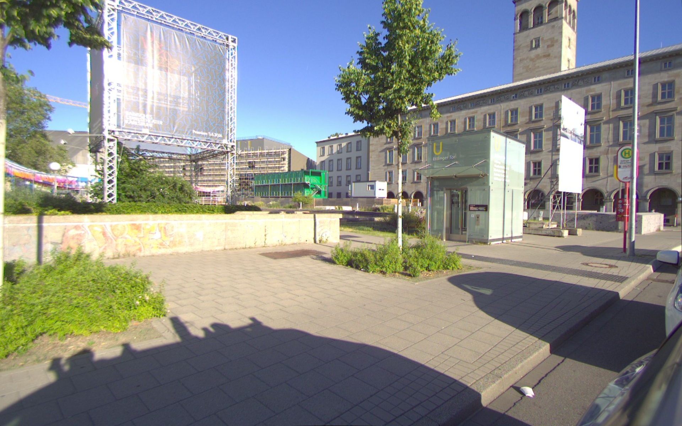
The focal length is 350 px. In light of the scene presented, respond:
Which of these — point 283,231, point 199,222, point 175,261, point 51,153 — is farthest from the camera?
point 51,153

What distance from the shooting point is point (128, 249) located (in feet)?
26.1

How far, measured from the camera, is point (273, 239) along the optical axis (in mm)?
10440

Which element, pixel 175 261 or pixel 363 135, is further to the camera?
pixel 363 135

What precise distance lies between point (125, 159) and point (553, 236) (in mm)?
20137

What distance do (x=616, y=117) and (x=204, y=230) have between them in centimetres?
5573

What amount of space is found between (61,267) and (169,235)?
399 centimetres

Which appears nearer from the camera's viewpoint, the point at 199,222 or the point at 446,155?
the point at 199,222

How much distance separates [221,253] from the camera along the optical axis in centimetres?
859

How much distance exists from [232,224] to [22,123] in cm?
6485

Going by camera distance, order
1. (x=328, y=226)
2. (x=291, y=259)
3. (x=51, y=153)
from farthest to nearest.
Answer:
(x=51, y=153), (x=328, y=226), (x=291, y=259)

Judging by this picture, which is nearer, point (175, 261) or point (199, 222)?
point (175, 261)

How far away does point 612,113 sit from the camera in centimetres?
4630

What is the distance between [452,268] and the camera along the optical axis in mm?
7914

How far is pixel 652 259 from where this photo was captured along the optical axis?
31.8 ft

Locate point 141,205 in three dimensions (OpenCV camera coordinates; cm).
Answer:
(-720, -14, 1303)

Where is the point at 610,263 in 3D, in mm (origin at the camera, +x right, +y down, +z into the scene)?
(7022, 1346, 9052)

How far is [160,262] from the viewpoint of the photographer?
721cm

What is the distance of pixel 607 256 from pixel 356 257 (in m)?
7.91

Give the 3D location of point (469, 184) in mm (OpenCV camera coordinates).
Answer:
(5252, -949, 13888)

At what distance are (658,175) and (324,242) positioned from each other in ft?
167

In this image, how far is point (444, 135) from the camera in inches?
583

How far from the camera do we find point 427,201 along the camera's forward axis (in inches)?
598
